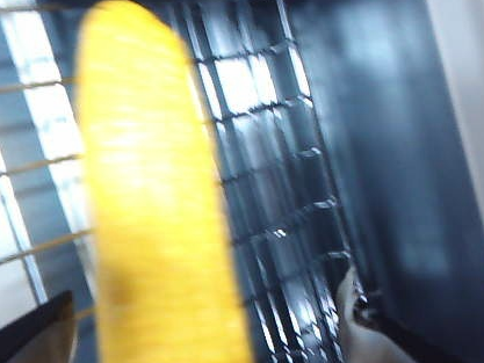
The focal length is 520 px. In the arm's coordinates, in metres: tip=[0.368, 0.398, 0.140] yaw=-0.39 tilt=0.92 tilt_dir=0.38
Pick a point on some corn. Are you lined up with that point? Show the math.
Corn: at (160, 311)
Spot straight below the gripper: (210, 305)
Gap right in the picture ≈ 0.001 m
Gap up in the picture ≈ -0.002 m
Picture right, in the arm's axes = (cos(yaw), sin(yaw)) = (cos(-0.39), sin(-0.39)) = (0.925, -0.380)
Picture up, in the arm's axes = (-sin(yaw), cos(yaw)) = (0.380, 0.925)
Move = gap right * picture right + gap up * picture up = 0.001 * (0.925, -0.380) + (-0.002) * (0.380, 0.925) = (0.000, -0.002) m
Target = tip + move = (0.368, 0.398) + (0.000, -0.002) = (0.368, 0.396) m
Length of the move = sqrt(0.000^2 + (-0.002)^2) = 0.002 m
Lined up (within 0.02 m)? 0.002 < 0.02, so yes
